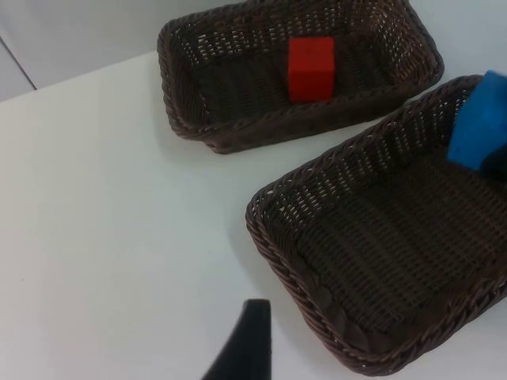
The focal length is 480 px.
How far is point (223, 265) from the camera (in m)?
0.488
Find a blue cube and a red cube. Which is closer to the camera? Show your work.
Blue cube: pixel (478, 132), depth ≈ 34.5 cm
Red cube: pixel (310, 68), depth ≈ 52.3 cm
Comparison: 34.5 < 52.3
Closer to the camera: blue cube
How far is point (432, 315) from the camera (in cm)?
39.6
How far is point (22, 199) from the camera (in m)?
0.558
